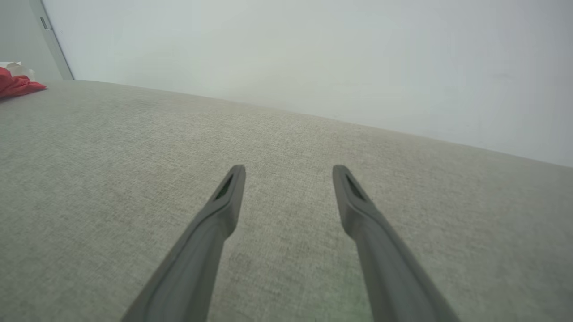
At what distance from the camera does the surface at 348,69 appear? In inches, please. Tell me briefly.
Estimated at 17.0 inches.
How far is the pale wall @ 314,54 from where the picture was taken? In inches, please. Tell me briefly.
The depth is 17.2 inches.
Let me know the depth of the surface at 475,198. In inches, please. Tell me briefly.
About 6.6 inches from the camera.
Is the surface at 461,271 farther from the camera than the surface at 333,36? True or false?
False
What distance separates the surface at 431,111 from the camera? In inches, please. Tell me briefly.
The surface at 431,111 sits about 16.4 inches away.
